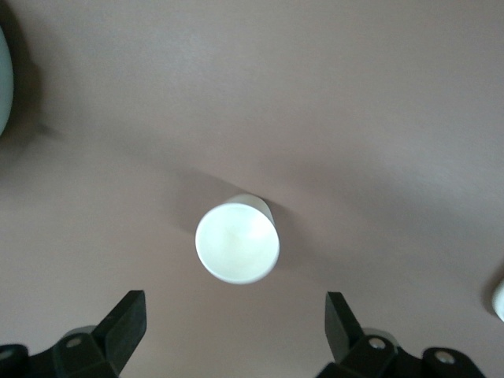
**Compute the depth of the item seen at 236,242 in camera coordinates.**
Depth: 29.7 centimetres.

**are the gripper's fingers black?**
yes, both gripper fingers are black.

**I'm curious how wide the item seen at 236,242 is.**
The item seen at 236,242: about 7.6 centimetres.

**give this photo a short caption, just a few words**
white cup between open gripper fingers

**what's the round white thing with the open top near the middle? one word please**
cup

